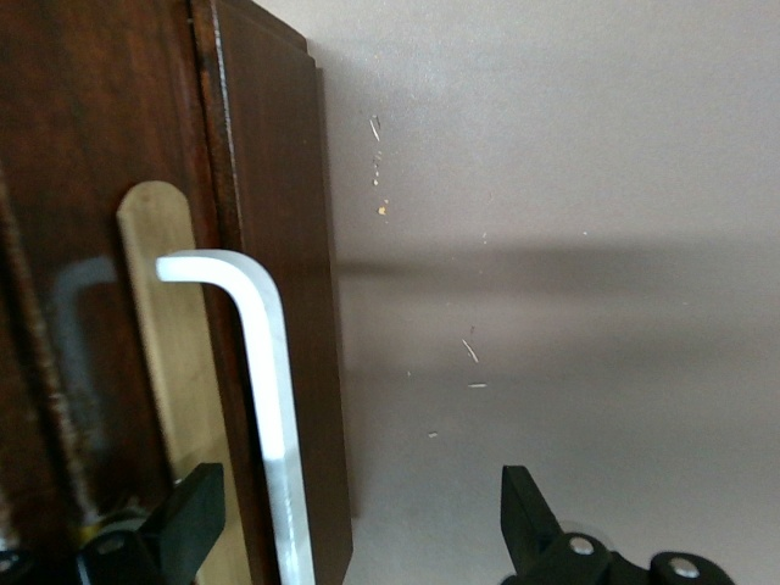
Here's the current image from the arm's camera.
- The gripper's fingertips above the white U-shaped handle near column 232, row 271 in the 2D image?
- No.
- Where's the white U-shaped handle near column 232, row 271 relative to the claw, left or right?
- Easy: left.
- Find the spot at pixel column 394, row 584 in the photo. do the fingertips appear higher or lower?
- The fingertips are higher in the photo.
